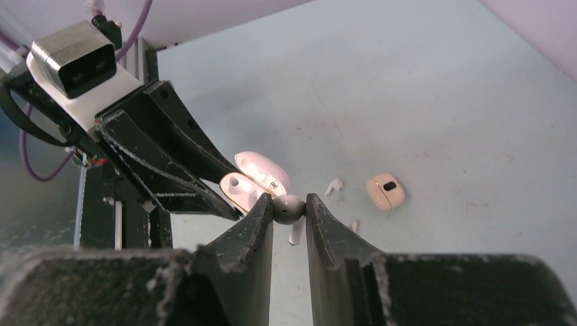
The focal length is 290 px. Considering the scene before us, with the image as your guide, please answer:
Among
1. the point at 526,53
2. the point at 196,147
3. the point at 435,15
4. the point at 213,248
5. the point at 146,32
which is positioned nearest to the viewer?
the point at 213,248

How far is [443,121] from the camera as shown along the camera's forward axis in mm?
485

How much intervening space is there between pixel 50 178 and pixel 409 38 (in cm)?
72.9

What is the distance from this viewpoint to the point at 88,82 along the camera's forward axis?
0.692ft

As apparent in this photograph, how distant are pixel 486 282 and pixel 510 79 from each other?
2.030 feet

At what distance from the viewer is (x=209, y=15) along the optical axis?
0.750 meters

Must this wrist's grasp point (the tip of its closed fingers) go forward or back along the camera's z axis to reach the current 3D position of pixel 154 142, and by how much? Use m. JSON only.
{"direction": "forward", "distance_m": 0.080}

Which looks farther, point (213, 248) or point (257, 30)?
point (257, 30)

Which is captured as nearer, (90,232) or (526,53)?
(90,232)

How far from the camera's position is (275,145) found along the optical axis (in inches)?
20.09

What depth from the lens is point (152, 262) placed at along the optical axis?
0.034m

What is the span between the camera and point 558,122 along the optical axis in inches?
17.80

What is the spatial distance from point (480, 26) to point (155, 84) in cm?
63.4

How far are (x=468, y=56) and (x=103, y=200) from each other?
711 mm

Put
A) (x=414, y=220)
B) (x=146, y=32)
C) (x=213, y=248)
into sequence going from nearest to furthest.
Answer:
1. (x=213, y=248)
2. (x=414, y=220)
3. (x=146, y=32)

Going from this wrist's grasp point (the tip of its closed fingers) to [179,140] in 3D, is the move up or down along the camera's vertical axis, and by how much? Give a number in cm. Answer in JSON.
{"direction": "up", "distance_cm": 3.7}

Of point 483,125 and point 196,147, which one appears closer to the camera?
point 196,147

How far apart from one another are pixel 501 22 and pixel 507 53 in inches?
3.57

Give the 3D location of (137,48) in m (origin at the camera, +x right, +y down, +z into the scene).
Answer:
(-0.379, -0.283, 0.714)

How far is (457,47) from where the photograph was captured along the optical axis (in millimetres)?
562

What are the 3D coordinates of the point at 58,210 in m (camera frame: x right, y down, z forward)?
(-0.409, 0.084, 0.508)

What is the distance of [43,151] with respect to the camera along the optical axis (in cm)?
58.6

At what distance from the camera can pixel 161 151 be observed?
23.0cm

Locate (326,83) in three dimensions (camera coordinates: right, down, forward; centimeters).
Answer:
(6.9, -15.3, 56.4)

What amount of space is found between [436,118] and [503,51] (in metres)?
0.207

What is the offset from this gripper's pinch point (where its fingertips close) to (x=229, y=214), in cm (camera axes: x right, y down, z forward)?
(-4.8, 2.3, 8.5)

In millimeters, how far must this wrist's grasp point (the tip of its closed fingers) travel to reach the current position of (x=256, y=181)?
76
